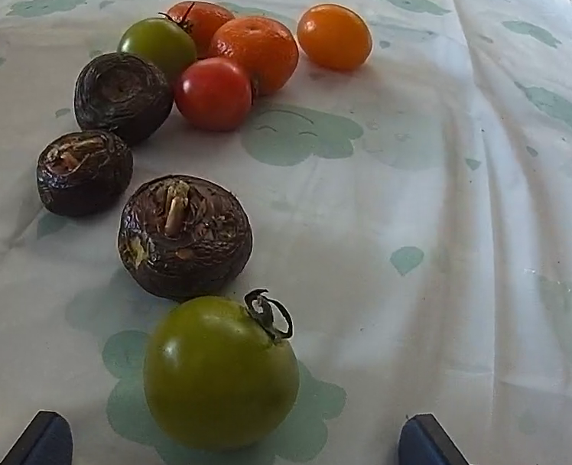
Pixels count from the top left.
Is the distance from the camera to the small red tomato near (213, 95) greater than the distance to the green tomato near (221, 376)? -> Yes.
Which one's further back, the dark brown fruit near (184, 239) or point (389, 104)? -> Point (389, 104).
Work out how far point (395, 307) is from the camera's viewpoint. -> 14.7cm.
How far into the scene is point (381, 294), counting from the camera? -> 14.9cm.
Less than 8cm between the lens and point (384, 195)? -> No.
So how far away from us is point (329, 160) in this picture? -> 19.1cm.
